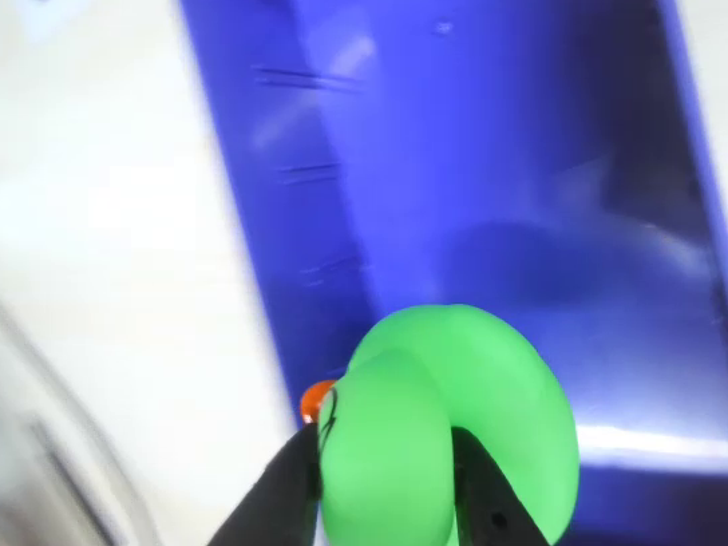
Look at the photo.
Q1. In this picture, how far from the camera is the long deep-blue plastic box @ (522,192) (centimeters)?
A1. 16.1

Q2. Which one is closer to the lens, the spot at pixel (72,151) or the spot at pixel (506,216), in this image?
A2. spot at pixel (506,216)

Q3. Estimate the depth separation of the spot at pixel (32,125) relative to the spot at pixel (683,439). Report lengths in centimeters.
A3. 21.9

Q4. Let me know the depth of the spot at pixel (158,320). Report lengths in centimeters.
A4. 27.5

